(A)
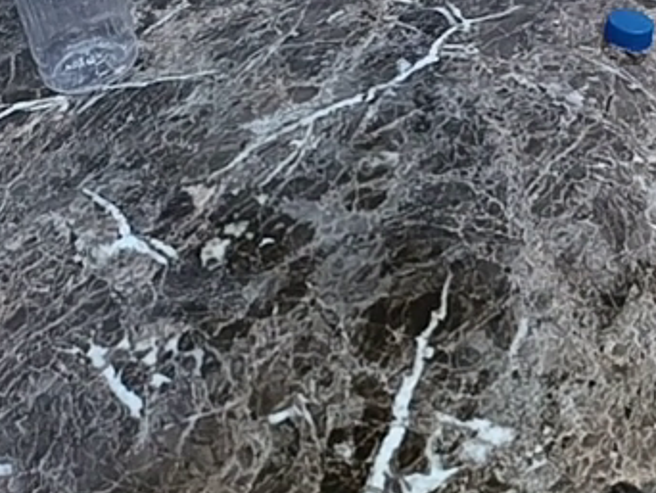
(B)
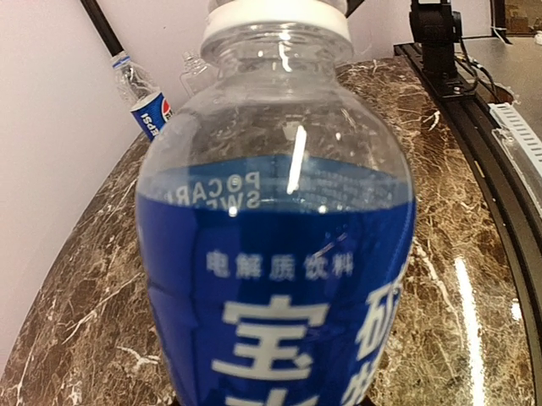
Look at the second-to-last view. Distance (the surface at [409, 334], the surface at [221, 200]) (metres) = 0.108
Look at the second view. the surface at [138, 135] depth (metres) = 0.745
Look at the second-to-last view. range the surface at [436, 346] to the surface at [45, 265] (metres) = 0.173
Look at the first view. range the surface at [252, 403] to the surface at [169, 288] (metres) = 0.065
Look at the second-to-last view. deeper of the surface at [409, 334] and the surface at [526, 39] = surface at [526, 39]
